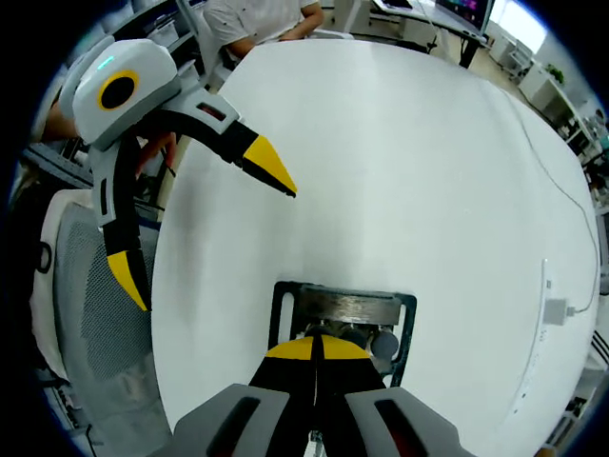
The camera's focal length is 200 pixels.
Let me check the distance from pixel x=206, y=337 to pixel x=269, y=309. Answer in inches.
Roughly 3.4 inches.
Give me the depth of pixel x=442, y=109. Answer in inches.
I'd say 8.4 inches.
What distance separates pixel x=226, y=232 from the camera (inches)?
That's 8.0 inches.
